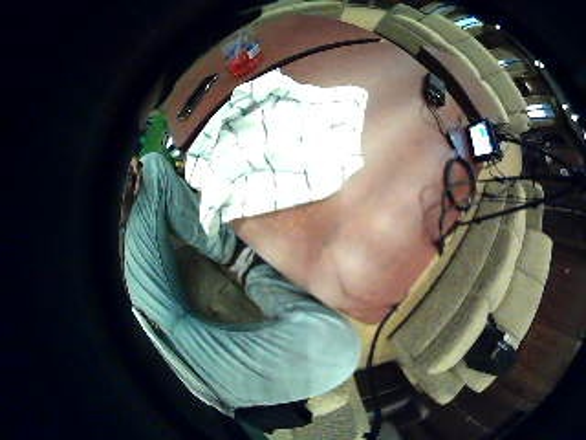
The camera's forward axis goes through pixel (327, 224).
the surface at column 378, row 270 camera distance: 281 mm.
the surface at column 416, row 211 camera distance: 277 mm.
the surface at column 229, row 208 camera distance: 220 mm.
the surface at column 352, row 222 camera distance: 264 mm.
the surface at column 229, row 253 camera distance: 542 mm.
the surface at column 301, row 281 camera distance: 263 mm.
